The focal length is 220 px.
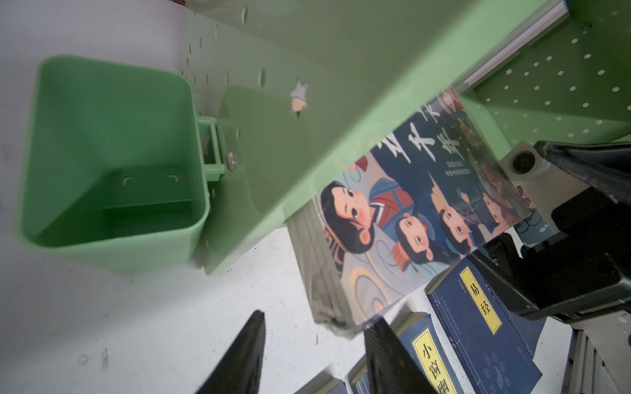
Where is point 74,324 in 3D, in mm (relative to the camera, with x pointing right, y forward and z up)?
(-152, 141, -79)

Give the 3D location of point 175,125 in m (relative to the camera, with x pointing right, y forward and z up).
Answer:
(-0.098, 0.157, 0.044)

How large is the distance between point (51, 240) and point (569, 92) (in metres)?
0.590

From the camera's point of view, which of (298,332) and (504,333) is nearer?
(298,332)

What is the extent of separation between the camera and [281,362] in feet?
0.629

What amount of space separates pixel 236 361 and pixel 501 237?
23.9 cm

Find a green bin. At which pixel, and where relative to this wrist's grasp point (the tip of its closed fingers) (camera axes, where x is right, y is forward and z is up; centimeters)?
(112, 163), offset (-15.2, 7.4, 7.1)

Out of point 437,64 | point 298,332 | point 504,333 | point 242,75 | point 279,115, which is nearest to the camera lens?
point 437,64

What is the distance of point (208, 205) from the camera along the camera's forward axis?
0.106m

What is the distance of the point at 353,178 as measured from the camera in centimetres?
10.1

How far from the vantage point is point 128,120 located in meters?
0.143

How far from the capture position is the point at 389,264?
3.49 inches

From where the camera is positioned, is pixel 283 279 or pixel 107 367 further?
pixel 283 279

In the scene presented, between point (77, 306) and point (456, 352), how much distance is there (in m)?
0.405

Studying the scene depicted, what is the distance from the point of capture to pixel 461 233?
0.128 metres

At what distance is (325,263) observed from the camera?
0.258ft

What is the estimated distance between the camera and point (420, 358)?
25.2cm

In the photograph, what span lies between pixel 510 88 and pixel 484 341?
40.2 centimetres
